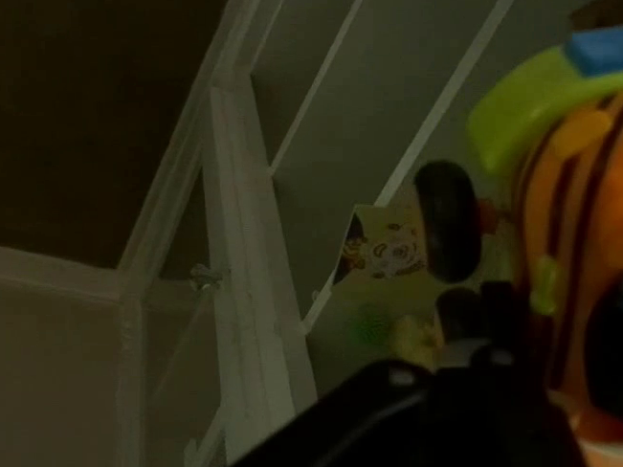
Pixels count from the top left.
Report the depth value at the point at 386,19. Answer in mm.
770 mm.

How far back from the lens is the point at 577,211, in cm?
Approximately 12.2 cm.

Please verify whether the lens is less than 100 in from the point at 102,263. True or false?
True

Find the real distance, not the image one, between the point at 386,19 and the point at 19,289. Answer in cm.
~94.2 cm

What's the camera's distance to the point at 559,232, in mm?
The point at 559,232 sits about 125 mm away.

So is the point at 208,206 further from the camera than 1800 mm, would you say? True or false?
False

